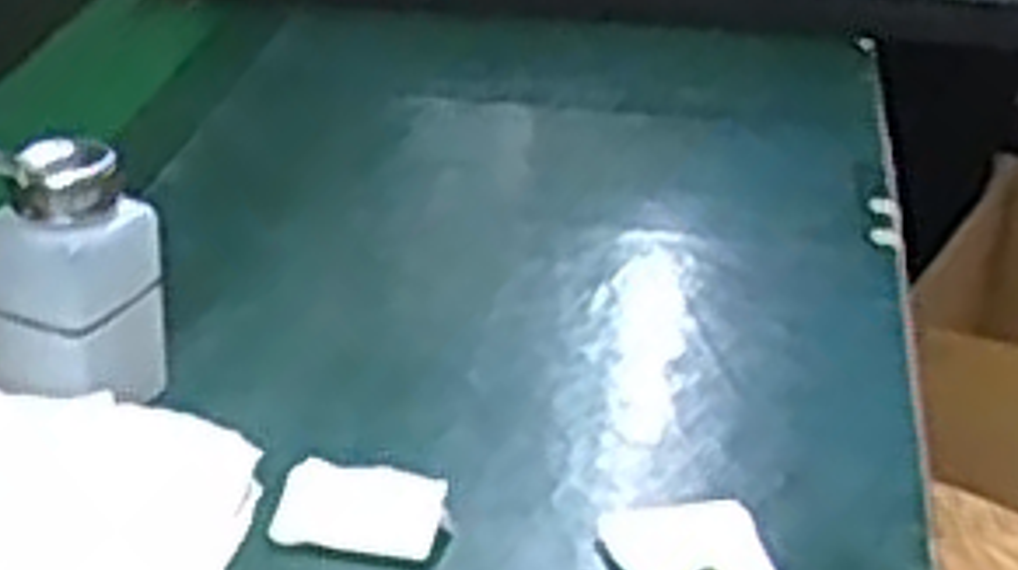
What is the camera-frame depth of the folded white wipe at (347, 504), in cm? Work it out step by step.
Edges: (276, 501), (445, 523)
Actual size across the view ≈ 5.8 cm
Size in pixels = √((445 − 276)² + (523 − 501)²) = 170 px
Focal length ≈ 1960 px
Depth = focal length × actual size / size in pixels = 1960 × 5.8 / 170 = 66.9 cm
